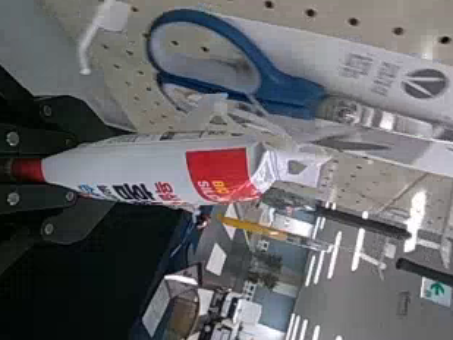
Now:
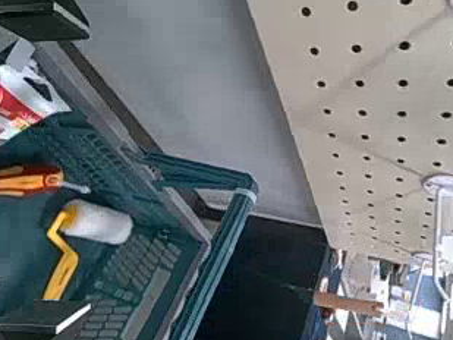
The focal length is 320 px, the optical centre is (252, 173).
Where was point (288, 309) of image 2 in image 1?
[160, 215]
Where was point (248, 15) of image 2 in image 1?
out of view
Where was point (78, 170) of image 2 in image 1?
out of view
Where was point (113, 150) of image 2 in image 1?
out of view
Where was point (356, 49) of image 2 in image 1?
out of view
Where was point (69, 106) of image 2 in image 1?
out of view
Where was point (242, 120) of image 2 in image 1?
[38, 19]
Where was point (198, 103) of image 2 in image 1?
out of view
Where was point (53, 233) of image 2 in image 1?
out of view
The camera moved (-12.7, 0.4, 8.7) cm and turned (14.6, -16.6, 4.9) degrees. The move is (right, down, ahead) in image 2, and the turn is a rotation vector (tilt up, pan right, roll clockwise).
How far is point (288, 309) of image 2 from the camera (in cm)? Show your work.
Same point in image 1: (160, 215)
Lens distortion: small
Corrected for the turn = (160, 215) rotated by (-14.6, 16.6, -4.9) degrees = (260, 304)
Shift in x = 260 - 288 = -28 px
Pixels from centre = 260 - 252 = 8 px
Depth = (focal length × move right - pixels from centre × move ahead) / shift = (320 × (-12.7) - 8 × 8.7) / (-28) = (-4064 - 69.6) / (-28) = -4133.6 / (-28) = 147.6 cm
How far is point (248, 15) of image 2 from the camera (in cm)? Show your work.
Same point in image 1: out of view, so can't triangulate
Estimated depth ≈ 24.8 cm
